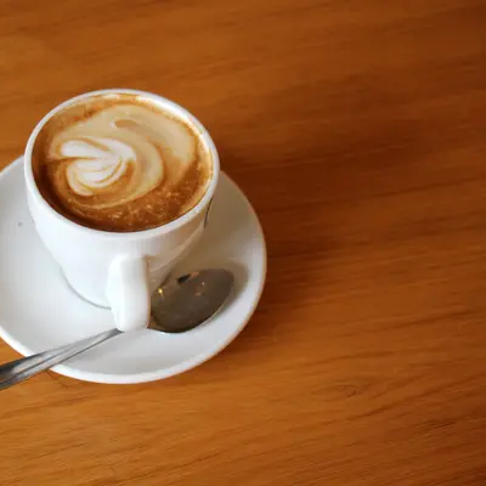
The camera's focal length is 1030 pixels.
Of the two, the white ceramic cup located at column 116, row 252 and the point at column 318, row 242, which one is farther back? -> The point at column 318, row 242.
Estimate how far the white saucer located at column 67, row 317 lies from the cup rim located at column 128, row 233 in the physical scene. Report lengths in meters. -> 0.069 meters.
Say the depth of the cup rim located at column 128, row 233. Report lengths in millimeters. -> 434 millimeters.
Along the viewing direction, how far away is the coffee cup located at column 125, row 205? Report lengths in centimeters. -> 45.4 centimeters.
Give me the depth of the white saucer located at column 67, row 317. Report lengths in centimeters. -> 48.3 centimeters.
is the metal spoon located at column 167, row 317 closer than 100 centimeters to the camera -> Yes.
